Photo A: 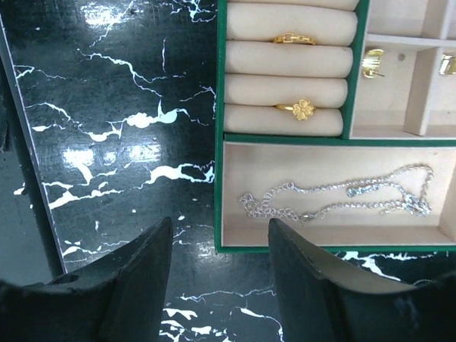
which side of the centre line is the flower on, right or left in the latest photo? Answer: Right
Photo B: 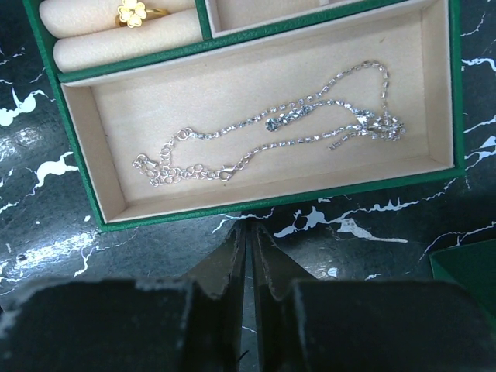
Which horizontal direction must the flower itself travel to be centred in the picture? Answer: Right
